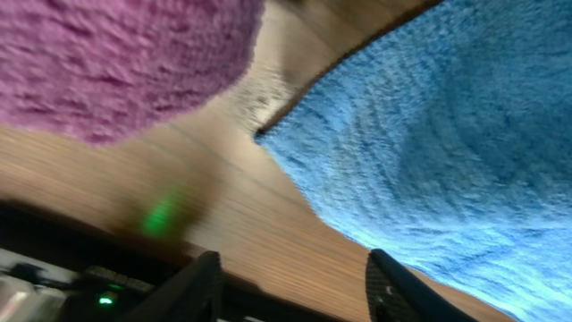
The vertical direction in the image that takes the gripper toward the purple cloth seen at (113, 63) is up.
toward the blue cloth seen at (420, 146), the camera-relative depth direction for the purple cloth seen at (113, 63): farther
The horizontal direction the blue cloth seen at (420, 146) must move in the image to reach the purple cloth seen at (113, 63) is left.
